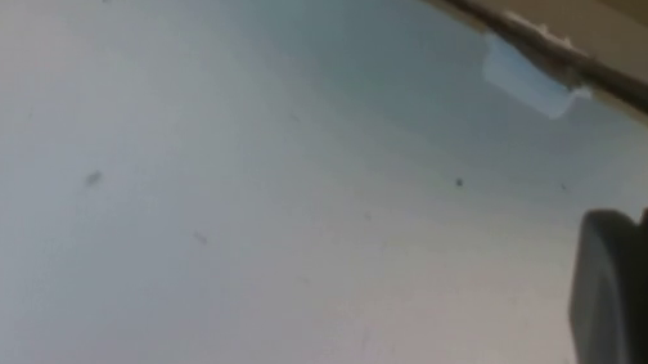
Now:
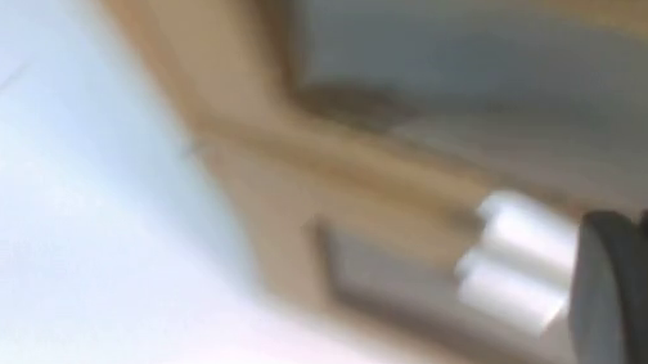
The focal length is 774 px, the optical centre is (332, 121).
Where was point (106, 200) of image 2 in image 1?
out of view
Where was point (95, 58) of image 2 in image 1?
out of view
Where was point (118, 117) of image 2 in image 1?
out of view
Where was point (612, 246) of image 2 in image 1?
on the gripper
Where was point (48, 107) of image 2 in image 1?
out of view
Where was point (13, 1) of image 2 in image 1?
out of view
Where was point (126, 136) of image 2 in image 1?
out of view
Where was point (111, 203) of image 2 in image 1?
out of view
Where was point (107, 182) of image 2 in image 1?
out of view
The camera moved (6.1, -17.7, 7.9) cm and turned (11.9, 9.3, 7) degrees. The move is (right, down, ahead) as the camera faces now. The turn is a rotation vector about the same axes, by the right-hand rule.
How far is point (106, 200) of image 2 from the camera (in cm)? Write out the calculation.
In image 1: out of view, so can't triangulate
Estimated depth ≈ 49.1 cm
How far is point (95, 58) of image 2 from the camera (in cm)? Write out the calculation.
In image 1: out of view, so can't triangulate
Estimated depth ≈ 57.3 cm
